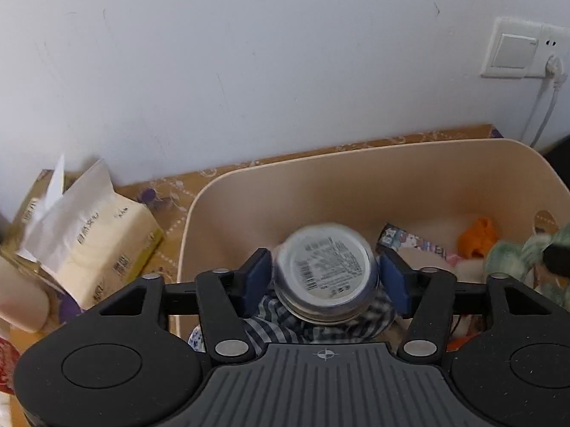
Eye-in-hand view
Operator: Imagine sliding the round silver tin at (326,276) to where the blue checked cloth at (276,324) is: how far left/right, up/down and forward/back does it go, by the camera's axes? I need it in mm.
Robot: 22 millimeters left, then 23 millimeters down, then 1 millimeter back
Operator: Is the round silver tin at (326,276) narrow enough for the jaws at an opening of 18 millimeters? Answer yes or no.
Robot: no
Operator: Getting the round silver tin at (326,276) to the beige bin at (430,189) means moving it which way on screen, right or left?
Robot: right
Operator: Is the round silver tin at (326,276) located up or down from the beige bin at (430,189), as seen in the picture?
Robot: down
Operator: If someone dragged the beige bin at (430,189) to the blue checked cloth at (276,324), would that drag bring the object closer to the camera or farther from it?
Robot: closer
